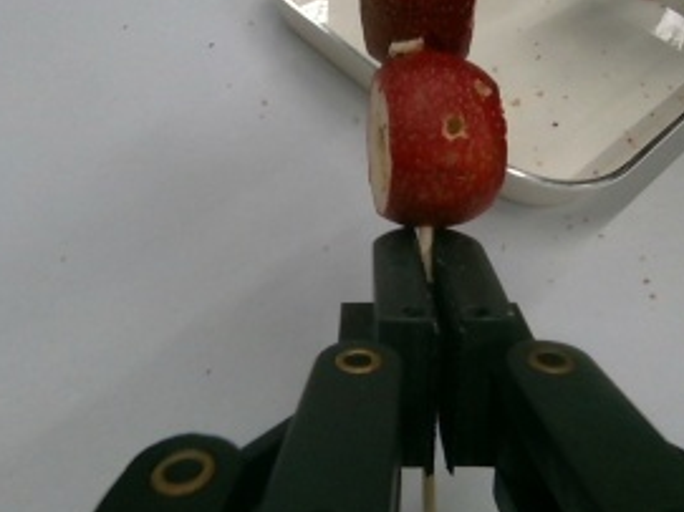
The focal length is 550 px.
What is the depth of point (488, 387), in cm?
7.4
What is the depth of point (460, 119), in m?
0.075
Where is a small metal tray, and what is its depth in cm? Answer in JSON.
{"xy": [619, 34], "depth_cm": 21.4}
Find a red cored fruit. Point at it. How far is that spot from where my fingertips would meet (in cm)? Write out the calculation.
Where the fingertips would meet: pixel (416, 273), depth ~ 11.2 cm
Red cored fruit: pixel (437, 124), depth ~ 7.5 cm
Ahead = object depth - fingertip depth = 7.5 - 11.2 = -3.7 cm
Right of the fingertips ~ -0.1 cm
Down from the fingertips ~ -2.3 cm
Total distance = sqrt(ahead**2 + right**2 + down**2) = sqrt((-3.7)**2 + (-0.1)**2 + (-2.3)**2) = 4.4 cm
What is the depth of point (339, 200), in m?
0.160
